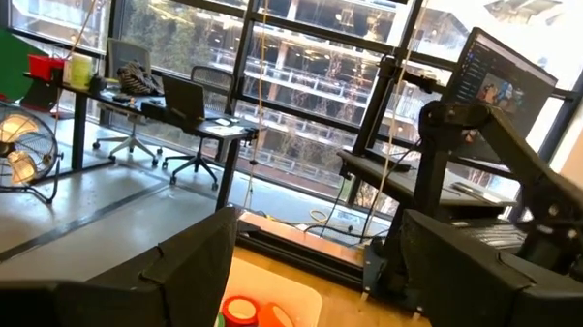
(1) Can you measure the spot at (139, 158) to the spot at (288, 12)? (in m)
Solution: 2.14
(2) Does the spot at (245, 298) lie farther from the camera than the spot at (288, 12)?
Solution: No.
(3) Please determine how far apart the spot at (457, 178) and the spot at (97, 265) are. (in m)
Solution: 1.84
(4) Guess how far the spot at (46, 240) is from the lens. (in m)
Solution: 1.73
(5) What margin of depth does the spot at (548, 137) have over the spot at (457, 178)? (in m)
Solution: 1.70
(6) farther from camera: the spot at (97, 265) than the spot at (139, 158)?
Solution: No.
